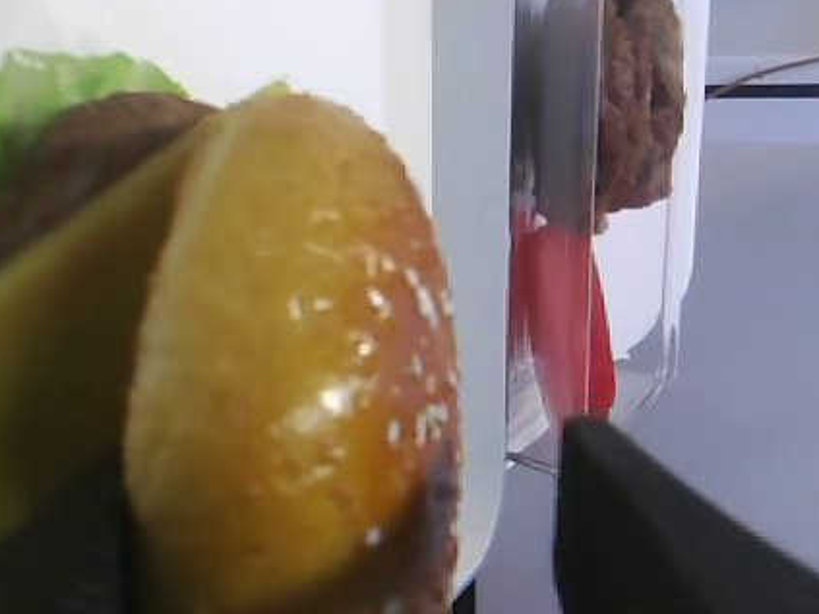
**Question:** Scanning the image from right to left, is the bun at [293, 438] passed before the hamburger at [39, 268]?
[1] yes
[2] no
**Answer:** [1] yes

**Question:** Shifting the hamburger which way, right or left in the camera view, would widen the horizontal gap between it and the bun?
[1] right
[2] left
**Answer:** [2] left

